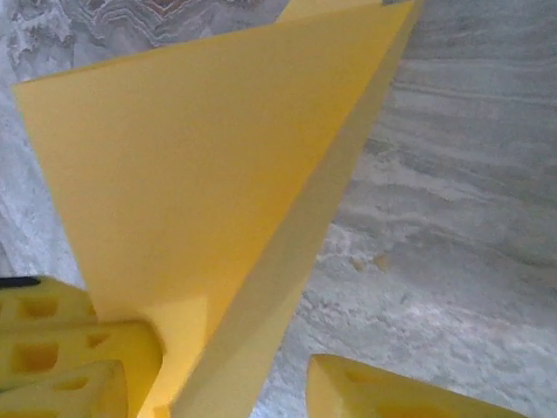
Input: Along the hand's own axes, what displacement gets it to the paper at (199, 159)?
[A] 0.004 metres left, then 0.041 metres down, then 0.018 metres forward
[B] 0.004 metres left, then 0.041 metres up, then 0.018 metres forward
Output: B
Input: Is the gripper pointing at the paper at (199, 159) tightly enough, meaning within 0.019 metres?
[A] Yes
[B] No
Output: B
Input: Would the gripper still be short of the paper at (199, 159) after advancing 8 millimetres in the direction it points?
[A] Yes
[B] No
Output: A
